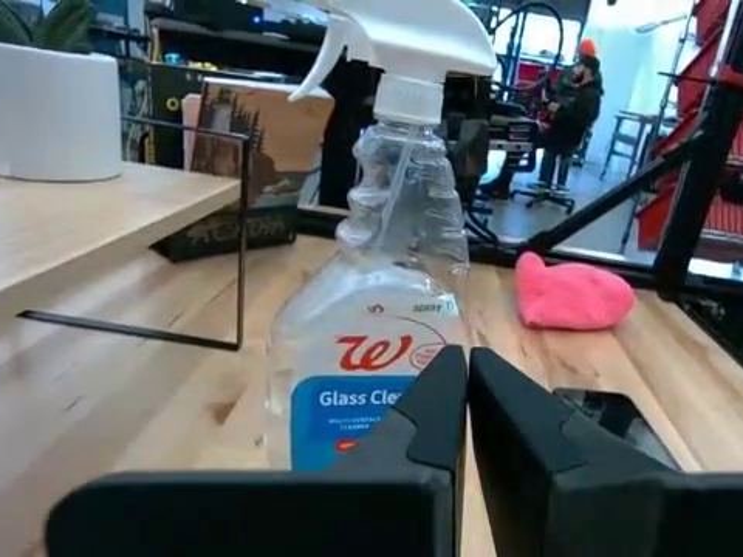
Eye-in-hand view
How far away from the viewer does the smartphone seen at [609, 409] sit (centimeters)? 44.6 centimeters
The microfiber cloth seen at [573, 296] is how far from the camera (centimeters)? 60.0 centimeters
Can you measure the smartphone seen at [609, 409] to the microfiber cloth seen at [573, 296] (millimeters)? 182 millimeters
